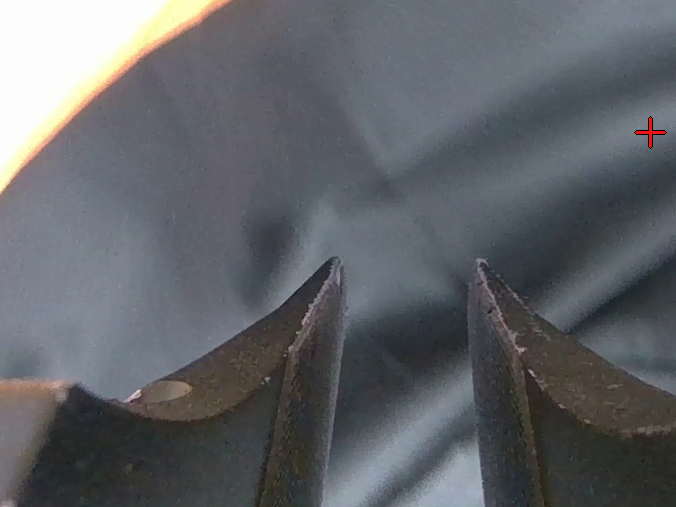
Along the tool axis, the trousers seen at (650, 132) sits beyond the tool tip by 4.9 centimeters.
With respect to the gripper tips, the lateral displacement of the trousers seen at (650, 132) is 7.0 centimeters right.
